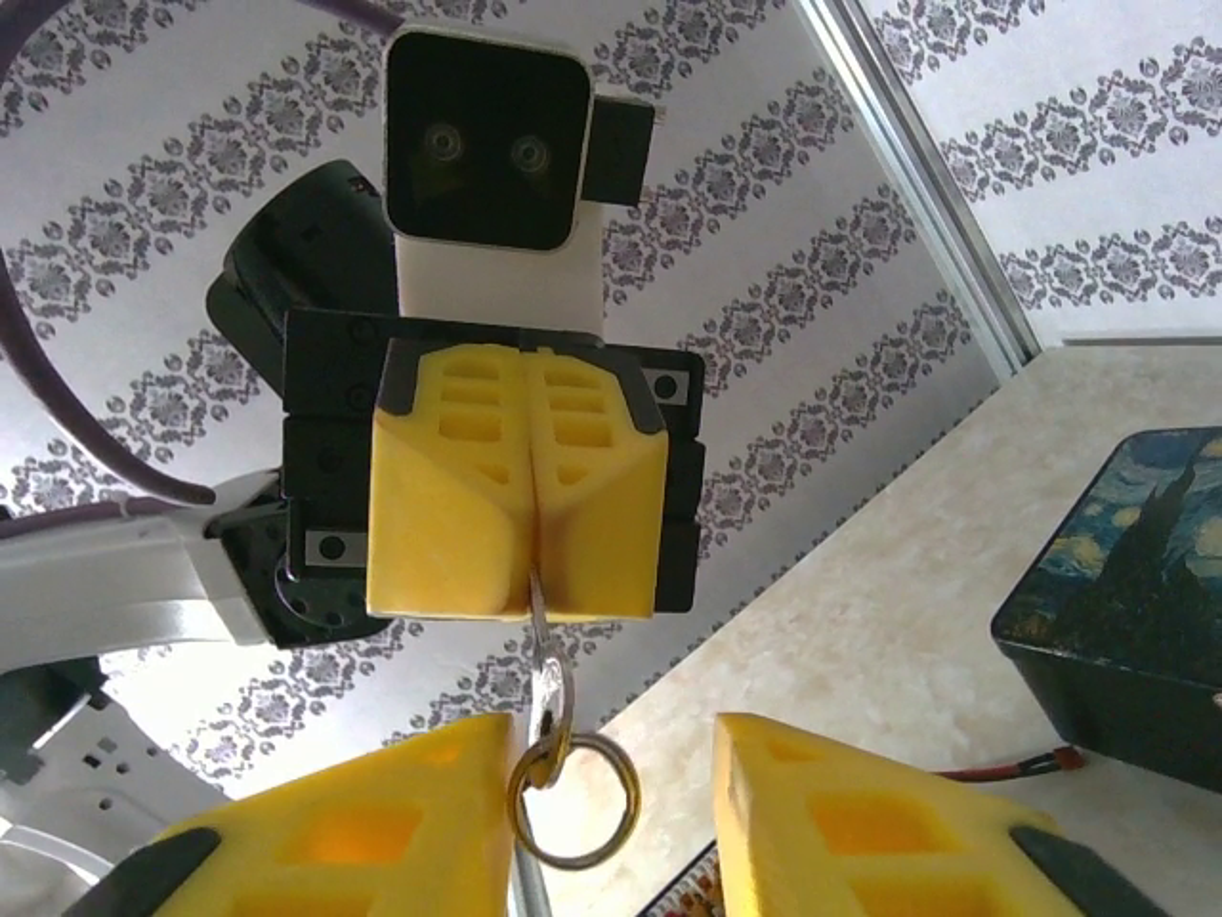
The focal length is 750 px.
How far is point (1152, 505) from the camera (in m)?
0.40
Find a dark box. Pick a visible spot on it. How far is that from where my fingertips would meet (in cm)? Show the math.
Where the fingertips would meet: pixel (616, 750), depth ≈ 9.3 cm
Dark box: pixel (1110, 625), depth ≈ 35.9 cm
Ahead = object depth − fingertip depth = 35.9 − 9.3 = 26.6 cm
Right of the fingertips ≈ 24.0 cm
Down from the fingertips ≈ 4.2 cm
Total distance = √(ahead² + right² + down²) = √(26.6² + 24.0² + 4.2²) = 36.1 cm
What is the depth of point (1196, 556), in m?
0.36
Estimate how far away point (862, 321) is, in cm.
80.5
